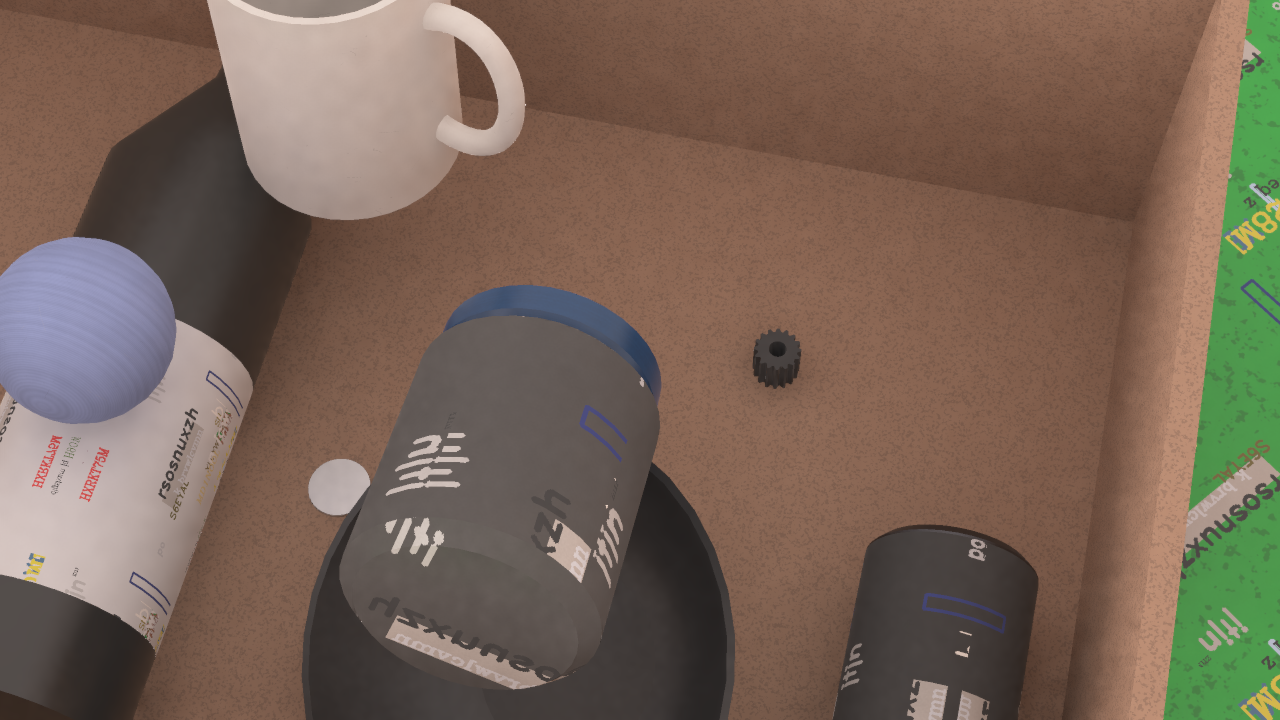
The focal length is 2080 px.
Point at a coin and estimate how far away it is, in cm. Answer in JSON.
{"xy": [337, 486], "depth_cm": 84.6}
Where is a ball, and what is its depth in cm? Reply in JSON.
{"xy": [83, 330], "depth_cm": 71.3}
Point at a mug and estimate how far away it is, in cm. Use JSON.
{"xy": [357, 98], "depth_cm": 75.3}
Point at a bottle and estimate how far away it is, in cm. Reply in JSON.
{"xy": [155, 461], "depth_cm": 77.0}
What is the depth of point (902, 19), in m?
0.82
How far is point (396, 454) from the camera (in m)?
0.66
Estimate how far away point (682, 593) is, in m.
0.76
